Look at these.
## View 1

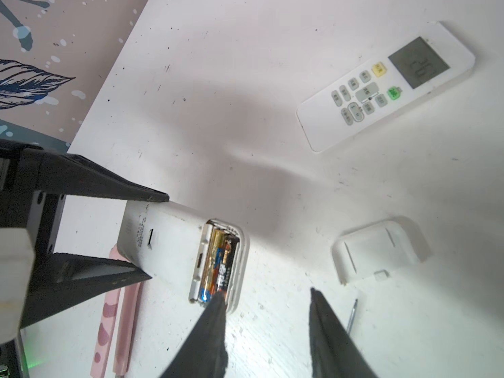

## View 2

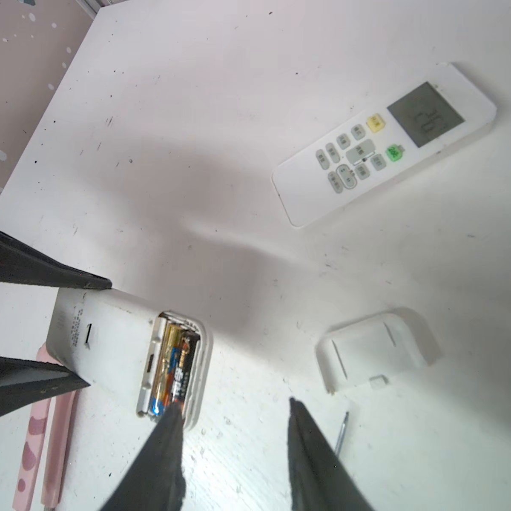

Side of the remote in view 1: right.
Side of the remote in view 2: right.
